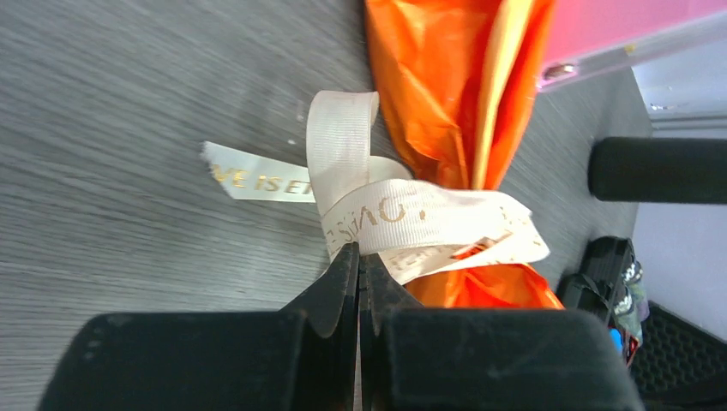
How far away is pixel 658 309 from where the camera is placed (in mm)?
667

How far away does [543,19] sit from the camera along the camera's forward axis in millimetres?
204

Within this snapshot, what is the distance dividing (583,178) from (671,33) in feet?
1.20

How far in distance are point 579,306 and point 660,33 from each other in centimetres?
40.5

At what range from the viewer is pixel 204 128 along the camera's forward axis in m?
0.17

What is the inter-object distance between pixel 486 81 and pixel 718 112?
867 millimetres

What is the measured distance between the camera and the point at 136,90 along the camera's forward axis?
147mm

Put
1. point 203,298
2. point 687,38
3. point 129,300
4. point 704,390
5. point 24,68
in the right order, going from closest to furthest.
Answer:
point 24,68 < point 129,300 < point 203,298 < point 687,38 < point 704,390

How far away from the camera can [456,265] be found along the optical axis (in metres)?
0.17

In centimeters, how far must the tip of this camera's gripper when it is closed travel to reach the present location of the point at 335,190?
2.8

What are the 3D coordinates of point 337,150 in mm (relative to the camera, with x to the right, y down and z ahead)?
(-11, -24, 160)

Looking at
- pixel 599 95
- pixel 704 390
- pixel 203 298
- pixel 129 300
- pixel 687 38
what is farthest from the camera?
pixel 704 390

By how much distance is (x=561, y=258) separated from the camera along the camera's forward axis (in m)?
0.50

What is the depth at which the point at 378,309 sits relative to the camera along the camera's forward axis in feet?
0.27

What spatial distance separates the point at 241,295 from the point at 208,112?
0.298ft

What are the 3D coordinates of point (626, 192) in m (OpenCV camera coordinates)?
(0.371, -0.020, 0.518)

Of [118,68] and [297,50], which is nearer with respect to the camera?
[118,68]

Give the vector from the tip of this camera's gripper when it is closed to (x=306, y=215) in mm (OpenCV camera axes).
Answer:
(-29, -13, 60)

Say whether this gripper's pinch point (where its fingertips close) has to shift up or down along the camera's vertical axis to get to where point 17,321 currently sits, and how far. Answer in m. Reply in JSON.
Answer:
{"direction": "down", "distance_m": 0.022}

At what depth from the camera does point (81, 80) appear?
5.32 inches

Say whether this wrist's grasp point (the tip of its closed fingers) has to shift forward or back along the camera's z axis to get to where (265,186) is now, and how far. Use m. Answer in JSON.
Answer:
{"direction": "forward", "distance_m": 0.041}

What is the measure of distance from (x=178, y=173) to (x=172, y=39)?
5.6 cm

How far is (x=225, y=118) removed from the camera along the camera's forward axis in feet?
0.57

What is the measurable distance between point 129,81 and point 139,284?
0.273 ft

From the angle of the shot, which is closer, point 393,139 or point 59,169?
point 59,169

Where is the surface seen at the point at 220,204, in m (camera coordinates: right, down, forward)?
(-0.068, -0.001, 0.175)
